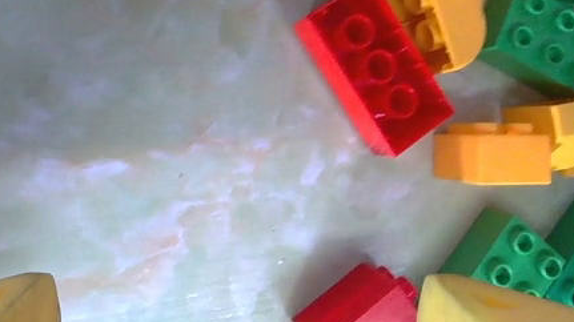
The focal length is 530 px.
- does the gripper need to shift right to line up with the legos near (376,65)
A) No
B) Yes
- B
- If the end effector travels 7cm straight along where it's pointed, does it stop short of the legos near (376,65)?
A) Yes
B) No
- A
